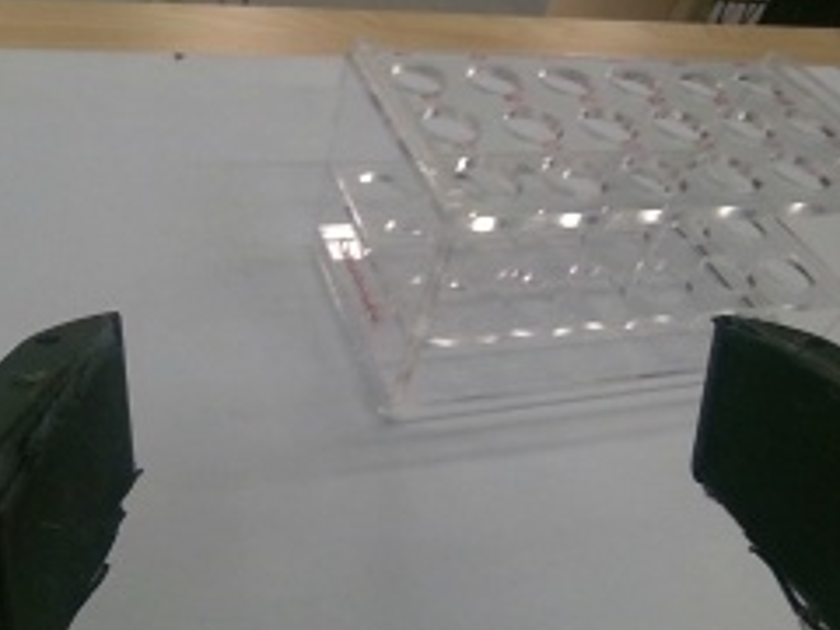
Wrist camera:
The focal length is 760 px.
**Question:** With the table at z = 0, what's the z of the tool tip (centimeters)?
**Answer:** Approx. 8.5 centimetres

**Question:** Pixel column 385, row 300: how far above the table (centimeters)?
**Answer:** Approx. 2.1 centimetres

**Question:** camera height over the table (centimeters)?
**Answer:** Approx. 16.4 centimetres

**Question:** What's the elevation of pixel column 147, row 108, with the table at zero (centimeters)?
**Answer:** Approx. 0.0 centimetres

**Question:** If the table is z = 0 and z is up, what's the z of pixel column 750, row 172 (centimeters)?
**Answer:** Approx. 7.0 centimetres

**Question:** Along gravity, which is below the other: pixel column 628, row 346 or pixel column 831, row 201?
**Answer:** Pixel column 628, row 346

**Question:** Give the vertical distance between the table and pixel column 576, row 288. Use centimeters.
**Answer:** Approx. 3.5 centimetres

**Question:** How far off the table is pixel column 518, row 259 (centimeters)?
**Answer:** Approx. 4.4 centimetres

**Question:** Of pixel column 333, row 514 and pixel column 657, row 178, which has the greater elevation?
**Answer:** Pixel column 657, row 178

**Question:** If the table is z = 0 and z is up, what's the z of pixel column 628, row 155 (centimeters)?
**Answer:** Approx. 7.0 centimetres

